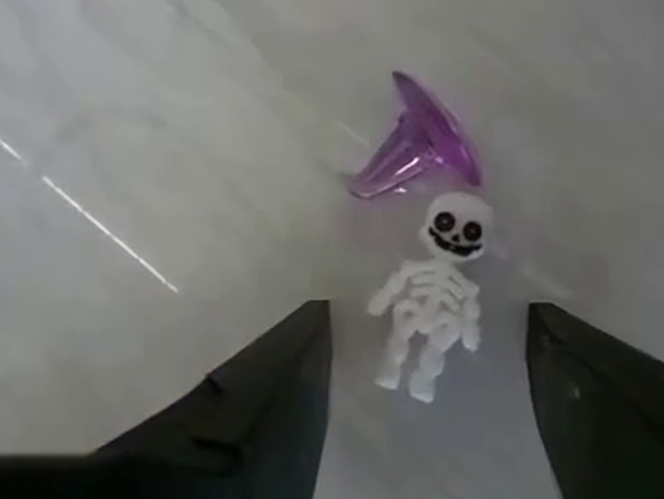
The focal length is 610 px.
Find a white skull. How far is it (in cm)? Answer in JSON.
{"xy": [454, 233], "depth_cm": 9.5}
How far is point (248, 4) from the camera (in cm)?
10.6
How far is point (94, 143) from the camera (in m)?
0.105
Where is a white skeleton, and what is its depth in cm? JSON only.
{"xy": [437, 312], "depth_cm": 9.3}
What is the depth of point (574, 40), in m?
0.106
